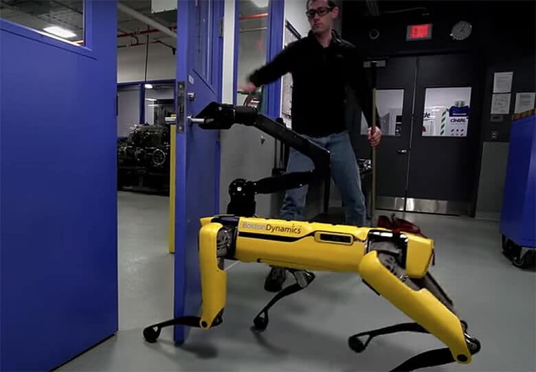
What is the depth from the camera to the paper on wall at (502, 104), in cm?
431.6
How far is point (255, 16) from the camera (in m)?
3.398
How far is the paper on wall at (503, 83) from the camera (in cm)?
427.3
